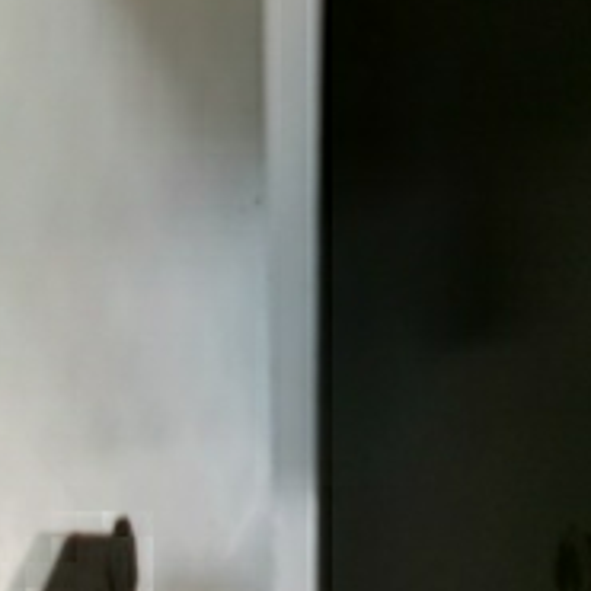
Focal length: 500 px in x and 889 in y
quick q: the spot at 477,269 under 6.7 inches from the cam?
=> Yes.
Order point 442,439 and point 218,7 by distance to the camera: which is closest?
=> point 218,7
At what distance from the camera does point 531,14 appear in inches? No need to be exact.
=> 4
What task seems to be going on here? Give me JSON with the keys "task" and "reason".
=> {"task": "unclear", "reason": "the view is a blurry close-up of a pale surface beside a dark one, and nothing is plainly being handled"}
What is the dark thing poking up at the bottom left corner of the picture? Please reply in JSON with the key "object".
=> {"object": "probably a finger of the gripper"}
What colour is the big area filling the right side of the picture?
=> It is black, or very nearly so.
